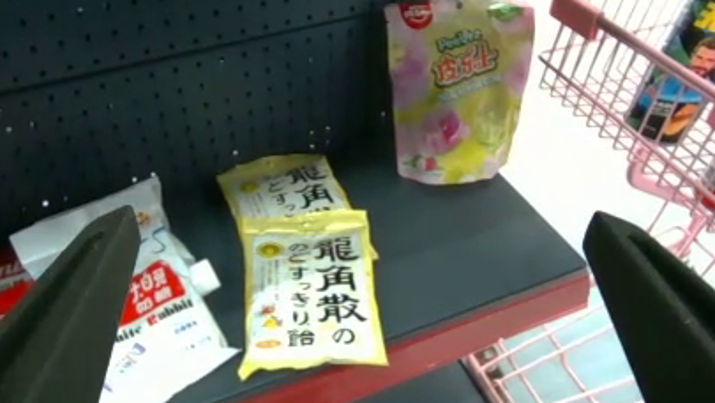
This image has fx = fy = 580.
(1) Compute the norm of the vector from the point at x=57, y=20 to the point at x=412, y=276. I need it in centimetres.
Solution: approx 41.4 centimetres
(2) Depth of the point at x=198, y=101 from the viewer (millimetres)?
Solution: 631 millimetres or so.
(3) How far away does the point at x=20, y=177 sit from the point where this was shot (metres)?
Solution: About 0.589 metres from the camera.
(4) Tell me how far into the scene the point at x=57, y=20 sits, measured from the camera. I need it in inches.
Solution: About 20.6 inches.
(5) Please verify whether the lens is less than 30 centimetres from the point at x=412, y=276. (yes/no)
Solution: No
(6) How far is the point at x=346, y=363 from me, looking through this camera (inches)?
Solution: The point at x=346, y=363 sits about 19.7 inches away.
